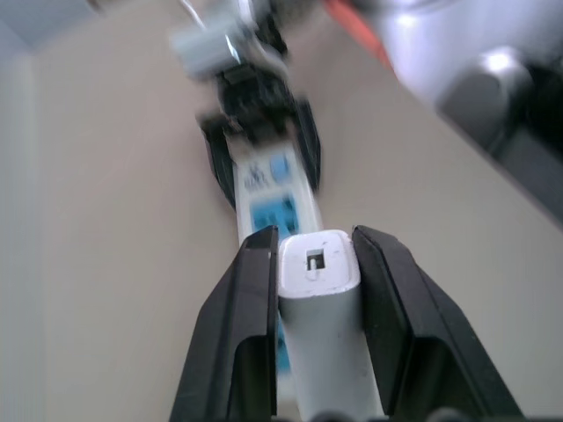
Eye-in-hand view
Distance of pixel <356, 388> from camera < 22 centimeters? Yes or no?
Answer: Yes
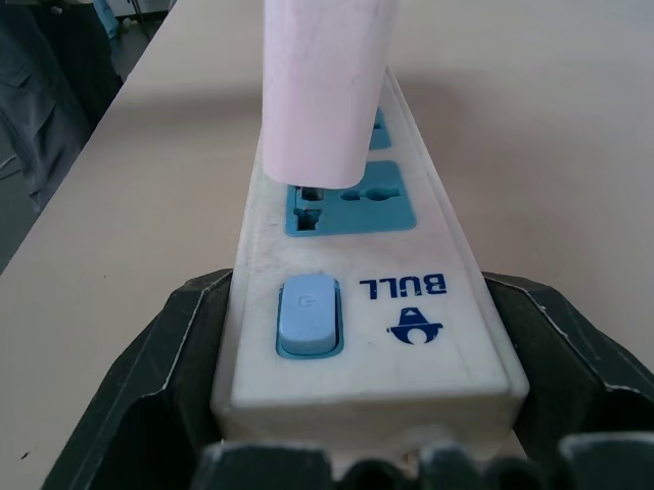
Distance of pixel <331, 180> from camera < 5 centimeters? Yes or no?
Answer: No
